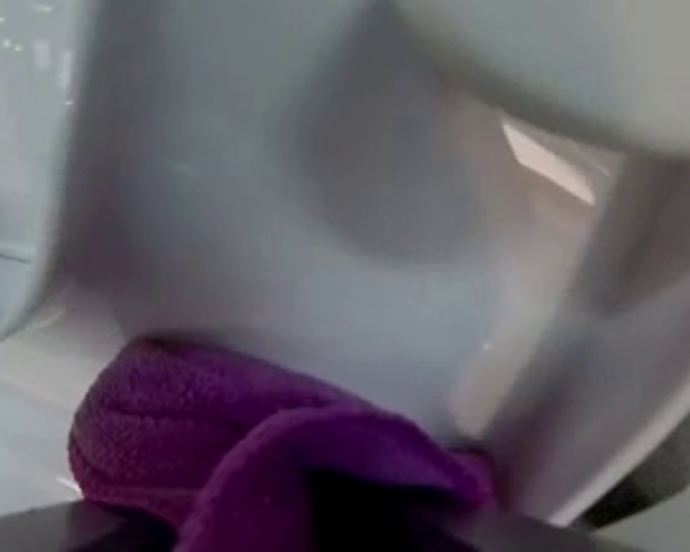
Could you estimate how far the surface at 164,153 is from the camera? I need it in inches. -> 4.8
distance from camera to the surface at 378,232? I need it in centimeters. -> 12.8
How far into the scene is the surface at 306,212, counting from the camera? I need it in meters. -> 0.128
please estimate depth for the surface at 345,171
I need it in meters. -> 0.118
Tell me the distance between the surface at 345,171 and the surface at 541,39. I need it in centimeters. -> 6.5
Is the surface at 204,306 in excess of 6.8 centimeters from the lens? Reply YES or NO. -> YES
